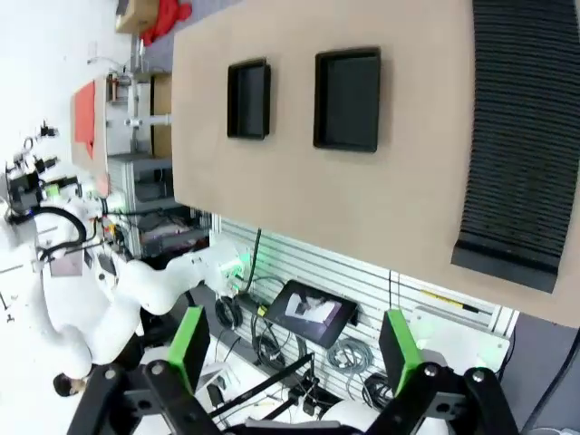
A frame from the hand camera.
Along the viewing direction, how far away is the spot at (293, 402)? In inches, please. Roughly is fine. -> It's roughly 40 in from the lens.
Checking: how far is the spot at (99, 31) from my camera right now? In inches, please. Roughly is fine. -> Its depth is about 102 in.
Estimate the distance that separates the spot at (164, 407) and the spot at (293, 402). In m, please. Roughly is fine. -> About 1.09 m.
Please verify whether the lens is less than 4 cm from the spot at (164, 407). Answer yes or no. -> No
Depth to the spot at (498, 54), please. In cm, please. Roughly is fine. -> Its depth is about 36 cm.
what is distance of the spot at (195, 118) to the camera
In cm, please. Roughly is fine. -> Its depth is about 93 cm.
